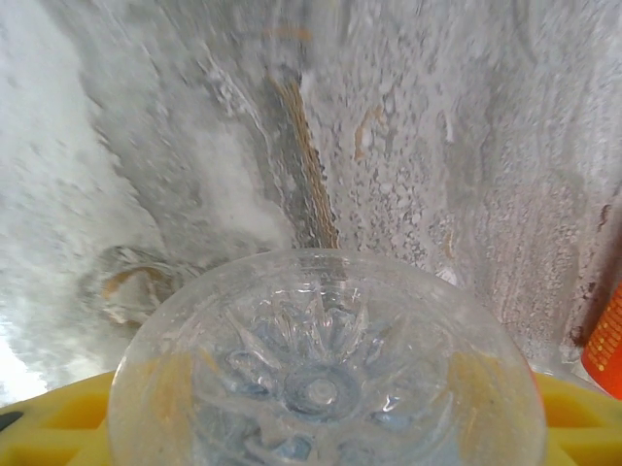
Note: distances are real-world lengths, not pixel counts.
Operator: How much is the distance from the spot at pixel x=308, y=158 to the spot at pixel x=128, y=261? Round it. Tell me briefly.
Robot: Approximately 5 cm.
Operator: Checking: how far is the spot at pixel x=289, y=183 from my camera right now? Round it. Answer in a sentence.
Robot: The spot at pixel x=289, y=183 sits about 10 cm away.
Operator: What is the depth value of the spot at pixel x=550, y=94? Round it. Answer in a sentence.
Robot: I'd estimate 13 cm.
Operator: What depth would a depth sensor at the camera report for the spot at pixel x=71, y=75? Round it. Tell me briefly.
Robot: Approximately 8 cm.
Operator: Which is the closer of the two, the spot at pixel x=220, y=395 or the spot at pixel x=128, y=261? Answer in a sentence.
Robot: That would be the spot at pixel x=220, y=395.
